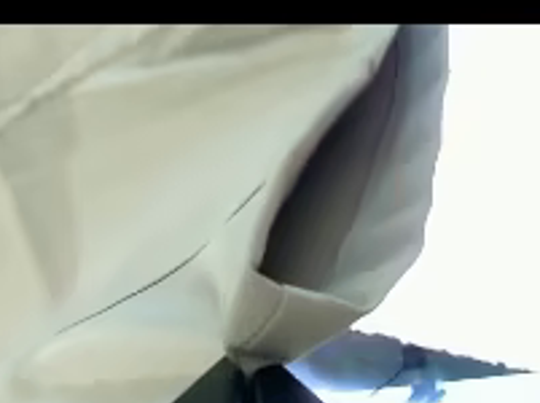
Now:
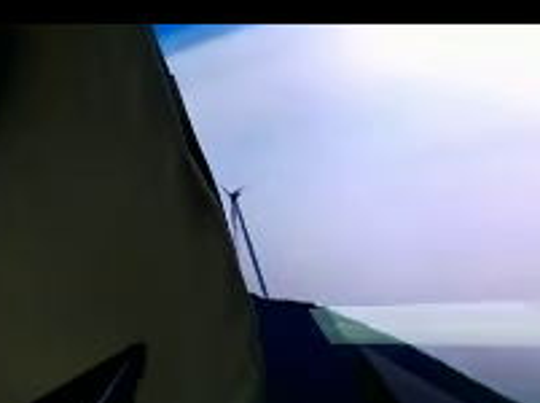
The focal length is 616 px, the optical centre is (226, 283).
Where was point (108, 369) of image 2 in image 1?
on the gripper
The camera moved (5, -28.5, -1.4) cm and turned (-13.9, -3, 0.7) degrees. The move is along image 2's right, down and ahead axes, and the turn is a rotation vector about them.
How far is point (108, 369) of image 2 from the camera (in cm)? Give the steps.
Match in image 1: it moves with the camera, so can't triangulate
Estimated depth ≈ 14.7 cm
